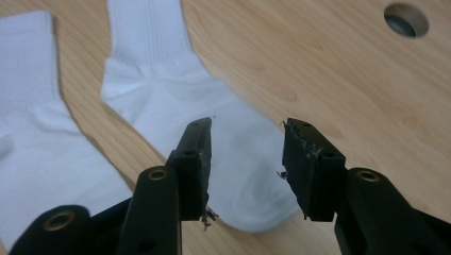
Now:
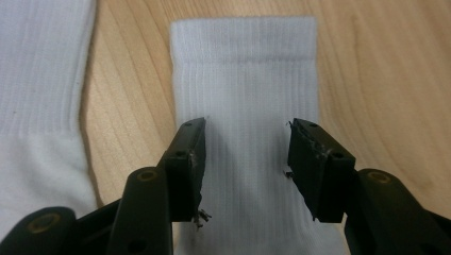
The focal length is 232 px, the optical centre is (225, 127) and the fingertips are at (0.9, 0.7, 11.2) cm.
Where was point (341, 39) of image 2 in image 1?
[190, 19]
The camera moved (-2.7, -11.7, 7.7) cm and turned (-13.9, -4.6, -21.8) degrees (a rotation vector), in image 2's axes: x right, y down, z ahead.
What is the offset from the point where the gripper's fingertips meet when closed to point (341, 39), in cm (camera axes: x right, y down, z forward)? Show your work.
Same point in image 1: (190, 19)
Lens distortion: small
Corrected for the turn = (190, 19) rotated by (13.9, 4.6, 21.8) degrees = (266, -61)
Parallax in y = -61 - 39 = -100 px
Pixels from centre = -61 - 127 = -188 px
Depth = (focal length * move down - pixels from centre * move ahead) / parallax = (232 * (-11.7) - (-188) * 7.7) / (-100) = (-2714.4 - (-1447.6)) / (-100) = -1266.8 / (-100) = 12.7 cm
Right of the camera = (x - centre x) * depth / focal length = (341 - 225) * 12.7 / 232 = 6.3 cm
Down from the camera = (y - centre y) * depth / focal length = (39 - 127) * 12.7 / 232 = -4.8 cm
From the fingertips = (right, down, depth) - fingertips = (6.3, -4.8, 12.7) - (0.9, 0.7, 11.2) = (5.4, -5.5, 1.5) cm
Between the fingers? no
